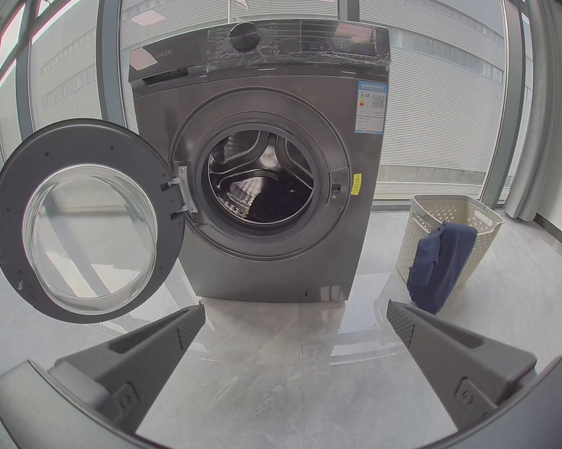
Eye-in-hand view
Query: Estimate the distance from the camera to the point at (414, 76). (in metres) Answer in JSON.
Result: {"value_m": 0.838}
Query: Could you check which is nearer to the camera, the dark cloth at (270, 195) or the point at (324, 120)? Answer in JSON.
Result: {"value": "point at (324, 120)"}
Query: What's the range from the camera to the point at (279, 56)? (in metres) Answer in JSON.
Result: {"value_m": 0.287}
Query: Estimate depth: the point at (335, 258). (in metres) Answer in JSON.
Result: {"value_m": 0.561}
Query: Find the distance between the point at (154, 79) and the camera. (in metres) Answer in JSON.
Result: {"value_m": 0.315}
